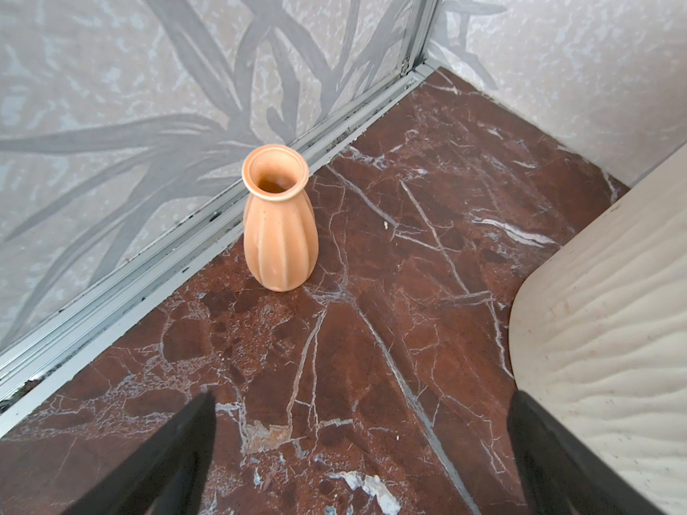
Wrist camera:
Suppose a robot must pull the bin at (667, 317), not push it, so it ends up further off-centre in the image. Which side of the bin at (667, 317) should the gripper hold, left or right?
right
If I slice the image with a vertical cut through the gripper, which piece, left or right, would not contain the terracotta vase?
right
